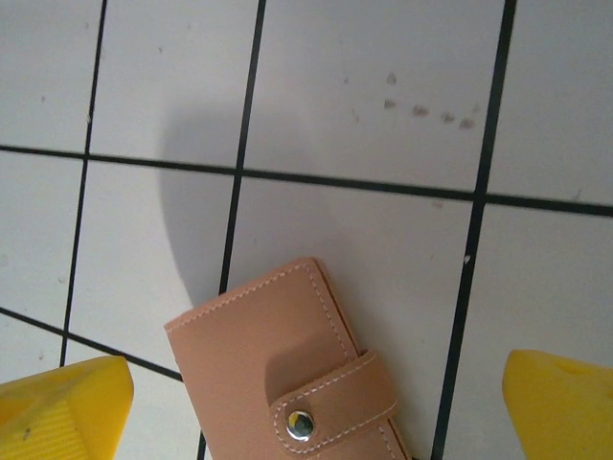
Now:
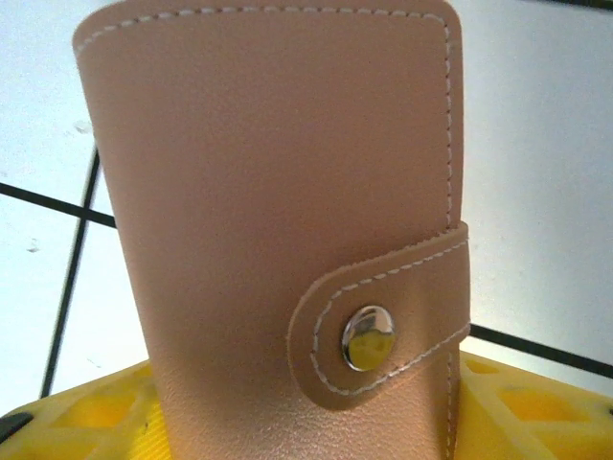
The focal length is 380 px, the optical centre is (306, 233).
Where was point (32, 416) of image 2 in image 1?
on the gripper
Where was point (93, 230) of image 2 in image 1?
[70, 345]
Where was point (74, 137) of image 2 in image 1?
[58, 286]
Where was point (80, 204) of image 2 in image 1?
[63, 328]
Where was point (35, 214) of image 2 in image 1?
[41, 335]
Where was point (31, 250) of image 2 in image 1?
[40, 358]
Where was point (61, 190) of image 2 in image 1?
[53, 319]
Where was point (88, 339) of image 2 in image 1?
hidden
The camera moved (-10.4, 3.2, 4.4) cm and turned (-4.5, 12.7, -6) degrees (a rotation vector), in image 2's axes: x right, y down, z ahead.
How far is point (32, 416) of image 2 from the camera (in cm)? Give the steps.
Same point in image 1: it moves with the camera, so can't triangulate
Estimated depth ≈ 6.4 cm
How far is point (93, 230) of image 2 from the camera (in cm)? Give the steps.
Same point in image 1: (70, 345)
Lens distortion: small
Corrected for the turn = (70, 345) rotated by (4.5, -12.7, 6) degrees = (-73, 297)
Shift in x = -73 − 93 = -166 px
Pixels from centre = -73 − 306 = -379 px
Depth = (focal length × move right − pixels from centre × move ahead) / shift = (380 × (-10.4) − (-379) × 4.4) / (-166) = (-3952 − (-1667.6)) / (-166) = -2284.4 / (-166) = 13.8 cm
